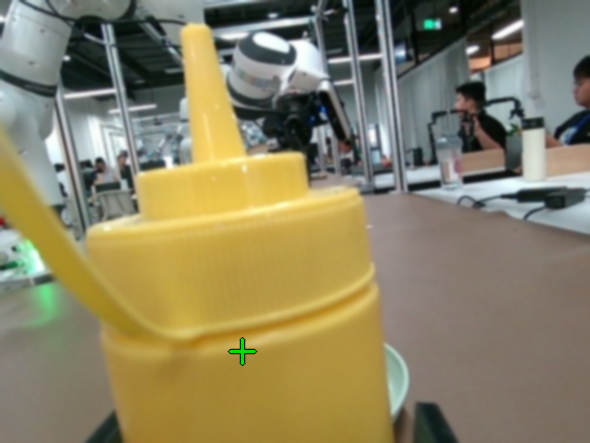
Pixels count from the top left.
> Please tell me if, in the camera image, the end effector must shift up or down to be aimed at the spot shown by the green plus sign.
up
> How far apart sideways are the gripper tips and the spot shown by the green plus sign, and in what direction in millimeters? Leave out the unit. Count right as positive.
-5
